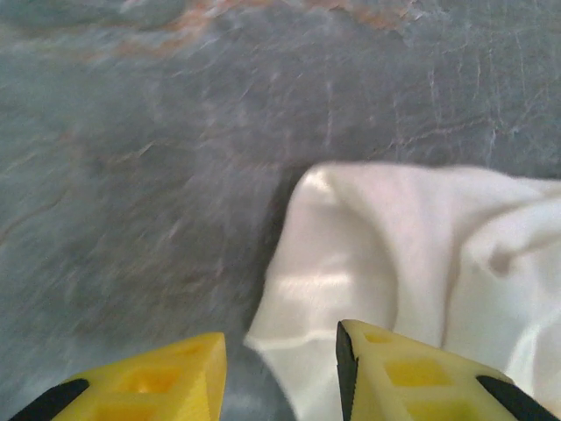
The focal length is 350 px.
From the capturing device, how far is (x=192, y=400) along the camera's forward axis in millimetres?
62

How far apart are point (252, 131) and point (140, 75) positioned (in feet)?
0.117

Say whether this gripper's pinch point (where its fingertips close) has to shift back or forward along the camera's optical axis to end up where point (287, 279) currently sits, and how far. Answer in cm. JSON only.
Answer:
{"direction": "forward", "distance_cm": 2.8}

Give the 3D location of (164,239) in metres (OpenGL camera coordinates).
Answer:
(-0.034, -0.008, -0.105)

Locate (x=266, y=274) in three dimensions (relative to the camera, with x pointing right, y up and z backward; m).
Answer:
(-0.003, -0.022, -0.118)

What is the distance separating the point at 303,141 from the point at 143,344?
3.27 inches

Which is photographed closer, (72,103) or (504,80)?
(72,103)

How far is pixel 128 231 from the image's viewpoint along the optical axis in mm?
101

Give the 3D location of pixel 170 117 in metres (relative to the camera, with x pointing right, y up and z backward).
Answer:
(-0.031, 0.027, -0.101)

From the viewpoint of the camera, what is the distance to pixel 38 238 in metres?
0.093

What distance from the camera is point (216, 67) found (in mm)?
104

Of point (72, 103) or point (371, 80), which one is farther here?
point (371, 80)

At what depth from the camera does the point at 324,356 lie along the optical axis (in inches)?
5.16

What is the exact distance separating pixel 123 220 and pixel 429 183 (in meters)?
0.114

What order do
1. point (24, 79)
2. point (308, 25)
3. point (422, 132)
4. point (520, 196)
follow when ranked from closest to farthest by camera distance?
point (24, 79), point (308, 25), point (422, 132), point (520, 196)

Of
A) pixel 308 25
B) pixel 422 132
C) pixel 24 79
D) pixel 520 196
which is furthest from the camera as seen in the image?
pixel 520 196

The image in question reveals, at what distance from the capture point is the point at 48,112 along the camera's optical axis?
90mm

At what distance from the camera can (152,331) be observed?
10.8cm

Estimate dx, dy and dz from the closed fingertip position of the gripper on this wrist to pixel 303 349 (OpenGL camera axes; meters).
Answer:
(0.009, -0.017, -0.036)

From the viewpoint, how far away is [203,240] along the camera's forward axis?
109mm

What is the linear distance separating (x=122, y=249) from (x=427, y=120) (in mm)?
118

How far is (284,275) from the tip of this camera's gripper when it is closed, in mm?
30

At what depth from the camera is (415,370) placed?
2.79 inches

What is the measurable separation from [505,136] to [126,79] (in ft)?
0.496

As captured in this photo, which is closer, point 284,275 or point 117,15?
point 117,15

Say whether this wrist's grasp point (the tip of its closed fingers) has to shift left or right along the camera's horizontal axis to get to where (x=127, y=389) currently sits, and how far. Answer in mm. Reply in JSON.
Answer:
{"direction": "left", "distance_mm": 31}

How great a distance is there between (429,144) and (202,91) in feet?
0.292
